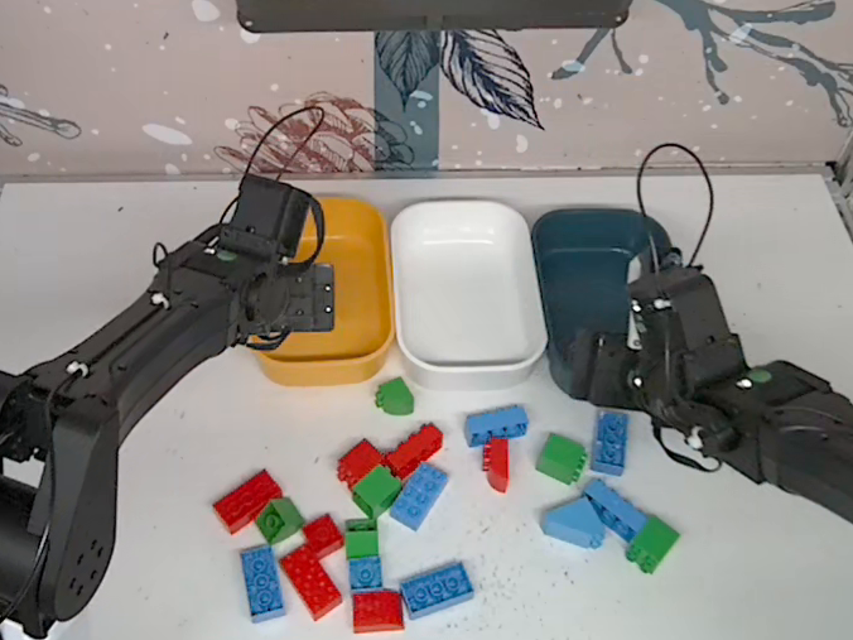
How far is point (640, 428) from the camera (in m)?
1.003
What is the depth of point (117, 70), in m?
1.156
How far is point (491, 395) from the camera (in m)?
1.023
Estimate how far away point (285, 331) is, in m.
0.883
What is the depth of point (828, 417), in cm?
59.5
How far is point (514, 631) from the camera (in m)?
0.855
